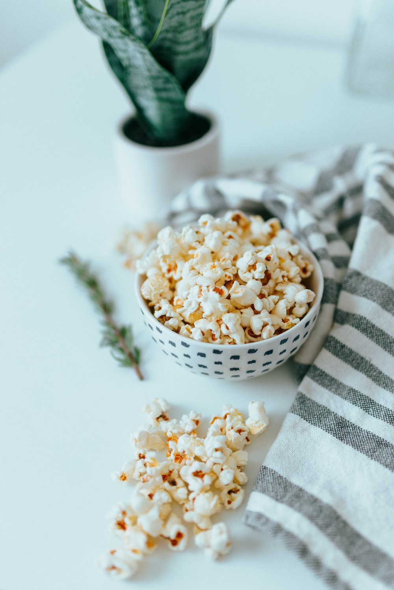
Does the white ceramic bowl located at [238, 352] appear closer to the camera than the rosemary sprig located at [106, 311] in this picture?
Yes

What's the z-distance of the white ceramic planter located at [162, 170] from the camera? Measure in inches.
27 inches

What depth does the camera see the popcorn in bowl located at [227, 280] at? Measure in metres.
0.53 metres

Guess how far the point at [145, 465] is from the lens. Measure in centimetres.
51 centimetres

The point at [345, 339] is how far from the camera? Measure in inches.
22 inches

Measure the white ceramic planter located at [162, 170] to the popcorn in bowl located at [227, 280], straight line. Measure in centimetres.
20 centimetres

